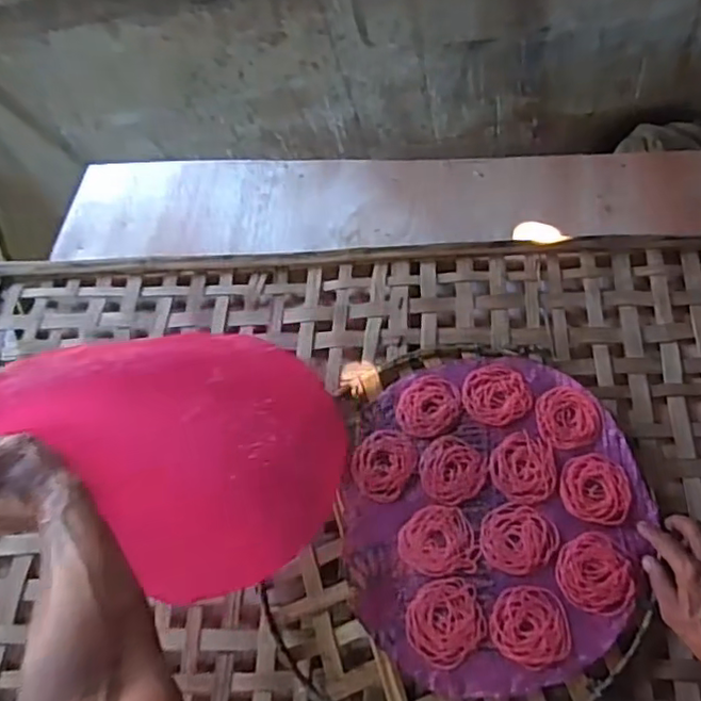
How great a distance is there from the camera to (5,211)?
4.713 feet

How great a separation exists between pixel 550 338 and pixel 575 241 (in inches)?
5.64

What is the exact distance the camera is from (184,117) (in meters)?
1.36

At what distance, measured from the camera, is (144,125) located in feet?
4.52

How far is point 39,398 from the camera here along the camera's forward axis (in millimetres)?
673

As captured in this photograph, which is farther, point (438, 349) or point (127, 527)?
point (438, 349)

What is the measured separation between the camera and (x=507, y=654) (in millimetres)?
604

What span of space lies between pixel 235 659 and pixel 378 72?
1.07 metres

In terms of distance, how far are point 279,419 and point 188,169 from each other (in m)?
0.47

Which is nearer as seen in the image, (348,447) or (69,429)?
(69,429)

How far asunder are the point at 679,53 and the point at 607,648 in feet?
4.06

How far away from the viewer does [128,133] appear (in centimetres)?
139.0

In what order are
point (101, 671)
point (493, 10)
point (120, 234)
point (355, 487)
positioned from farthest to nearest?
point (493, 10), point (120, 234), point (355, 487), point (101, 671)

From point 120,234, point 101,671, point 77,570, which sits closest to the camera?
point 101,671

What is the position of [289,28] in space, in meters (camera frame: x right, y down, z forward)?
(-0.102, -0.612, 1.199)

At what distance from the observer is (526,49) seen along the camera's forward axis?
1.23 metres

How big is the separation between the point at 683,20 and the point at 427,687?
4.283 feet

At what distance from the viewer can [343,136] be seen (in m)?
1.42

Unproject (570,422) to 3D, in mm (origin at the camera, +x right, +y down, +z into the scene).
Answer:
(256, 82, 685)

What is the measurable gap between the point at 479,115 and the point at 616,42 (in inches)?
12.98

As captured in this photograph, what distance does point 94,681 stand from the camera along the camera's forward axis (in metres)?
0.40

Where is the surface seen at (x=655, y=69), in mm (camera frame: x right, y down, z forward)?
(688, -629, 1270)

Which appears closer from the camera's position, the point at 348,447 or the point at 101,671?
the point at 101,671
